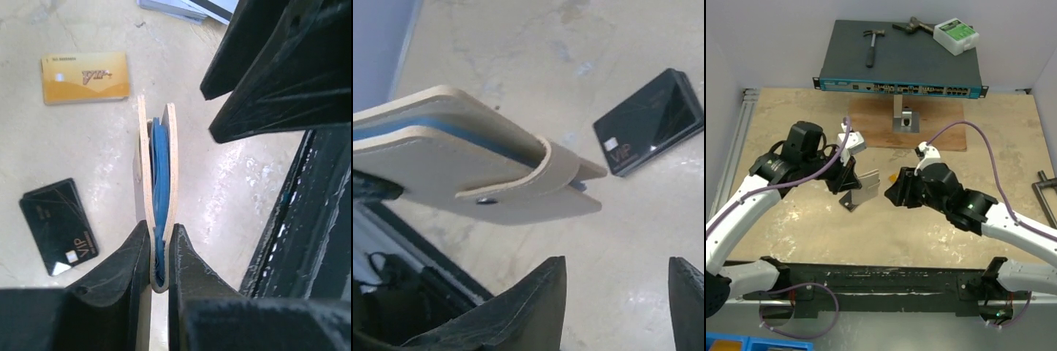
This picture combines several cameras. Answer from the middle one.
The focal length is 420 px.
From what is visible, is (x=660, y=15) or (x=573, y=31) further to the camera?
(x=573, y=31)

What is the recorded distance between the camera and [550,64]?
1.418ft

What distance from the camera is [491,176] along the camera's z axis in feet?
0.50

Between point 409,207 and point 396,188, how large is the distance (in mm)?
423

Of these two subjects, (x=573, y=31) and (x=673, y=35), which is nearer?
(x=673, y=35)

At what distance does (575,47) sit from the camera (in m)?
0.41

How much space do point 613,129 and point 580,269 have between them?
0.424ft

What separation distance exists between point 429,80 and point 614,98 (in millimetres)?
300

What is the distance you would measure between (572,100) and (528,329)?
33.6cm

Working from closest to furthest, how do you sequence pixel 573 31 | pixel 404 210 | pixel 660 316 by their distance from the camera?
pixel 660 316, pixel 573 31, pixel 404 210

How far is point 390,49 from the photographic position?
27.52 inches

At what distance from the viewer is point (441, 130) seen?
0.453ft

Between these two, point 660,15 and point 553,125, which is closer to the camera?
point 660,15

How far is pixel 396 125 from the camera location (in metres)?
0.14

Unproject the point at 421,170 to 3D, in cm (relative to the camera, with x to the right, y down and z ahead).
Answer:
(-3.5, -0.2, 15.2)

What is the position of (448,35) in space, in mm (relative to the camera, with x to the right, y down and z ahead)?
(-97, -178, 568)

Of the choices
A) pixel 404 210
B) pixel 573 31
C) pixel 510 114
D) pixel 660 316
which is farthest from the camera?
pixel 404 210

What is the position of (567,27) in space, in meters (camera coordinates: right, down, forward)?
(0.040, -0.148, 0.423)

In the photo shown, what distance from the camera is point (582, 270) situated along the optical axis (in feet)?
1.21

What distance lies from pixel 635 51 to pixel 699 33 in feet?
0.20

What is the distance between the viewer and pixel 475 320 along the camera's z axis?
0.09 metres

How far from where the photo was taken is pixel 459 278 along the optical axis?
0.49 meters

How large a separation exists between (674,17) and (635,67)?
0.05 m
